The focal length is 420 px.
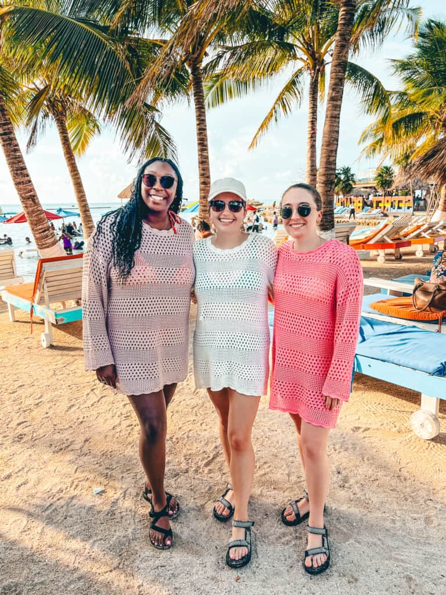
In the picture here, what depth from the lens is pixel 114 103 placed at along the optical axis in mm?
7570

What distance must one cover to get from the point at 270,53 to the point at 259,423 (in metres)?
10.8

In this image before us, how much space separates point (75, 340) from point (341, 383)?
512 centimetres

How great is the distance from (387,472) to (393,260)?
1166cm

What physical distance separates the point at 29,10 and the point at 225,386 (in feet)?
25.5

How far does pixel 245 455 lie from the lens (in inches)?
91.1

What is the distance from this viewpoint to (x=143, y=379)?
7.66 feet

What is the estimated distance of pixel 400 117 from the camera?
62.5ft

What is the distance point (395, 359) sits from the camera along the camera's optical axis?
11.9ft

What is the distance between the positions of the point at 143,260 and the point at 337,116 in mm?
6913

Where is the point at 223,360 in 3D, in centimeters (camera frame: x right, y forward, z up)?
(0, 228, -34)

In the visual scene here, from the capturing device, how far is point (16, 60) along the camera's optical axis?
769cm

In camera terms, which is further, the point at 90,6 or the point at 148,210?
the point at 90,6

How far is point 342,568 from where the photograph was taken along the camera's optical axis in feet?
7.26

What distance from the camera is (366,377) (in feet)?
15.6

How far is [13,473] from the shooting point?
10.2 feet

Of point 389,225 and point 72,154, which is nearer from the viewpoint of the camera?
point 72,154

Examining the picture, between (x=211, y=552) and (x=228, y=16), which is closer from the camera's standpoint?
(x=211, y=552)

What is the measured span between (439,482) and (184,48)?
734 centimetres

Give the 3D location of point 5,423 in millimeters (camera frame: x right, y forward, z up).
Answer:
(-2017, 3881, -1172)

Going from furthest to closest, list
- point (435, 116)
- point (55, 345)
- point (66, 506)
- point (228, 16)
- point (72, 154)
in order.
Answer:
point (435, 116) > point (72, 154) > point (228, 16) > point (55, 345) > point (66, 506)

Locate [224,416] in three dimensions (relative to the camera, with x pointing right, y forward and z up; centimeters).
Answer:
(1, 249, -71)

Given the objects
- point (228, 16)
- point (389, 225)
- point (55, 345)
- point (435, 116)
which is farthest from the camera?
point (435, 116)
